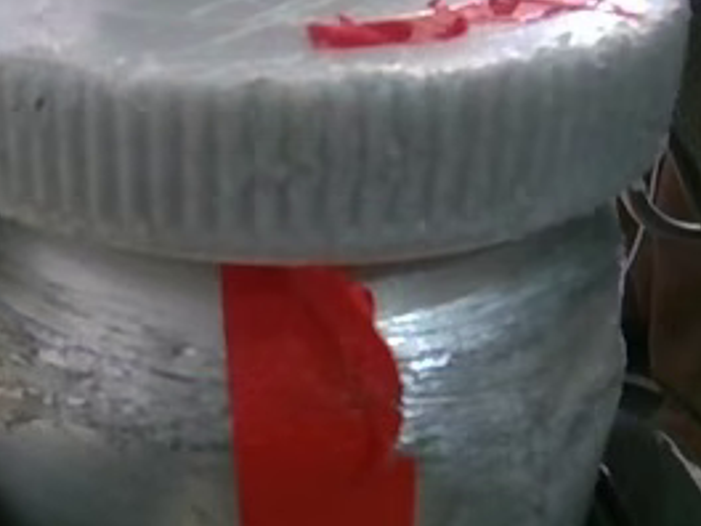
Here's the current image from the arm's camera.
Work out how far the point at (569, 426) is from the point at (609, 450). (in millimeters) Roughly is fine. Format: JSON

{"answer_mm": 13}

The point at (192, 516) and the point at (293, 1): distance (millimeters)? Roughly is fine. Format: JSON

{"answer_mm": 31}

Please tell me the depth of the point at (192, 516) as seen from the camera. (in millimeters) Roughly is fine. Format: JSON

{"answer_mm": 60}

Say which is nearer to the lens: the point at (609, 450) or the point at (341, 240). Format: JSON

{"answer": "point at (341, 240)"}

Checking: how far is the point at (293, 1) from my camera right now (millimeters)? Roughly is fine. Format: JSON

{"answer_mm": 63}

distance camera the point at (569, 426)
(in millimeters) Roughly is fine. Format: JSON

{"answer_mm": 66}

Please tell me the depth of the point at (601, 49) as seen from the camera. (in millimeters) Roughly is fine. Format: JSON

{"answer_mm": 59}

